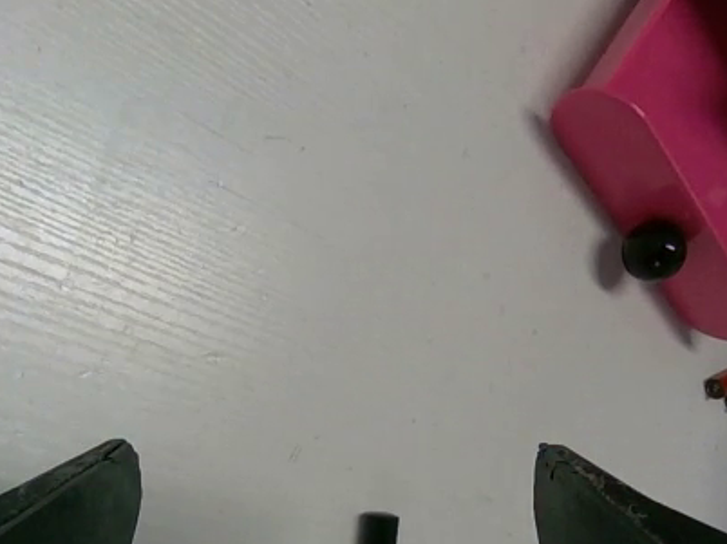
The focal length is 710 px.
Measured side to side, is the black knob at pixel column 651, row 246 larger than 10 mm?
1) Yes
2) No
1)
Of the black knob at pixel column 651, row 246 and the black cap, which one is farther from the camera?
1) the black knob
2) the black cap
1)
